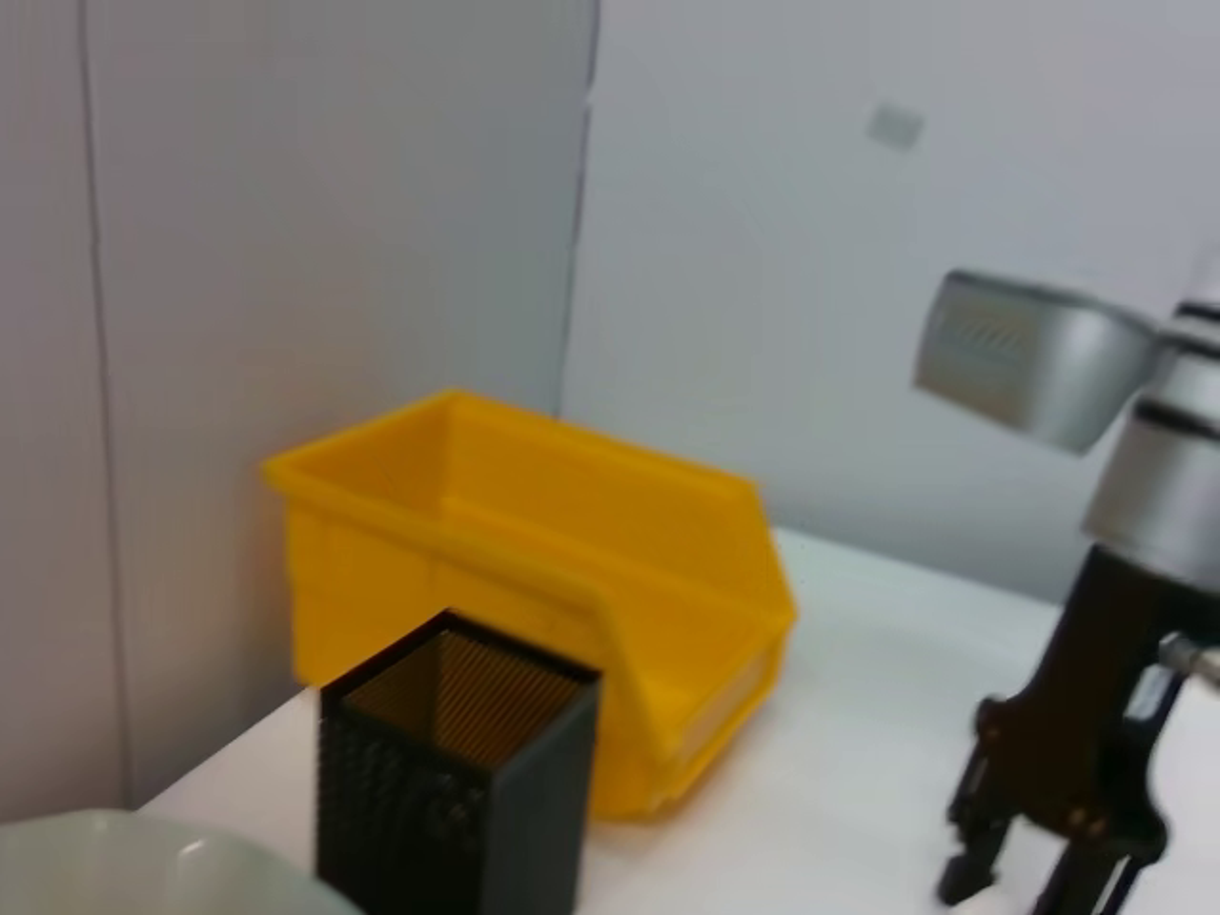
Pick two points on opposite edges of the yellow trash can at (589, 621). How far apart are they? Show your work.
Real size ≈ 23.5 cm
Edge pixels: (288, 526), (774, 679)
Size in the image = √((774 − 288)² + (679 − 526)²) = 510 px
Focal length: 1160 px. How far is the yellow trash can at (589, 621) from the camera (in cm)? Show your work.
Depth = focal length × real size / size in the image = 1160 × 23.5 / 510 = 53.5 cm
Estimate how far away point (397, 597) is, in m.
0.508
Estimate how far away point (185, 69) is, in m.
0.451
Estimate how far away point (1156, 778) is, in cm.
56.2
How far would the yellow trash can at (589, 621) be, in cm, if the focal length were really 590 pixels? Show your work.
Depth = focal length × real size / size in the image = 590 × 23.5 / 510 = 27.2 cm
